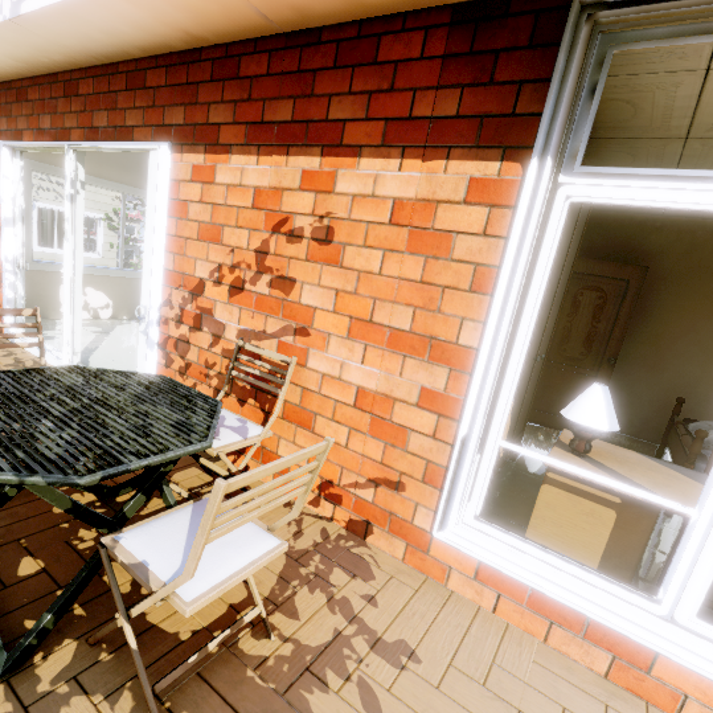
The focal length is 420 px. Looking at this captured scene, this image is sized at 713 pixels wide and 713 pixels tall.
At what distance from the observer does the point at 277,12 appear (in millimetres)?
2277

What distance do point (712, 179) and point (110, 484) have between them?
3223 mm

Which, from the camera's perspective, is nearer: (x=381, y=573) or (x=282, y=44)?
(x=381, y=573)

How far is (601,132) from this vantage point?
3.31 meters

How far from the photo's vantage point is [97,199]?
13704 millimetres

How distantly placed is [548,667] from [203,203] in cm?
327

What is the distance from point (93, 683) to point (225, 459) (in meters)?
1.01

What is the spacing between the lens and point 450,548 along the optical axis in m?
2.15

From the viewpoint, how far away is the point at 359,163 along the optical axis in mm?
2276

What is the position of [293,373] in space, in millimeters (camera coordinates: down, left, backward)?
(113, 398, -2629)

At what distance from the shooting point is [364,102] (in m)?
2.24

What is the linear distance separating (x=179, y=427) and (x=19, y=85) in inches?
185

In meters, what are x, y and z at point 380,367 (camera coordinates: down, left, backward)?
(0.06, -0.13, -2.29)

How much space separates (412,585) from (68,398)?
1.87 m

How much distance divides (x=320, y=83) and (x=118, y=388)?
1.93 m

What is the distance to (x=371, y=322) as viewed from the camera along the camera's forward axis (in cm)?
230

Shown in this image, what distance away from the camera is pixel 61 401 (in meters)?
1.77

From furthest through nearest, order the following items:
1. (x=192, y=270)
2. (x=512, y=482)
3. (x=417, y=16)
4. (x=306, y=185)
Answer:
1. (x=512, y=482)
2. (x=192, y=270)
3. (x=306, y=185)
4. (x=417, y=16)

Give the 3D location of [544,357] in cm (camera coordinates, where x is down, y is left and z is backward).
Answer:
(2, -168, -384)

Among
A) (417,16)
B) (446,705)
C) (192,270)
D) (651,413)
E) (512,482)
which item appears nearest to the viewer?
(446,705)

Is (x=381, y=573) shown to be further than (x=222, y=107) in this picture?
No

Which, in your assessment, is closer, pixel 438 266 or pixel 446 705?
pixel 446 705

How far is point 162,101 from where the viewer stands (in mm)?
3096
